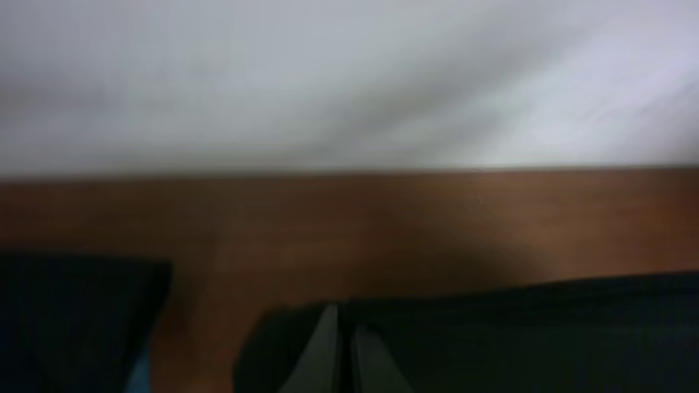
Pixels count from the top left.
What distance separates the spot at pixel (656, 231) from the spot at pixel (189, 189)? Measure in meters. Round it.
0.79
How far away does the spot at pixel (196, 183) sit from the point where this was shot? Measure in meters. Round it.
0.51
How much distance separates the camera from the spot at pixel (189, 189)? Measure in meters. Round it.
0.50
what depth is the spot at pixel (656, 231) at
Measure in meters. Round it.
0.62
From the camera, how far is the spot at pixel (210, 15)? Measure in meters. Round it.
0.33
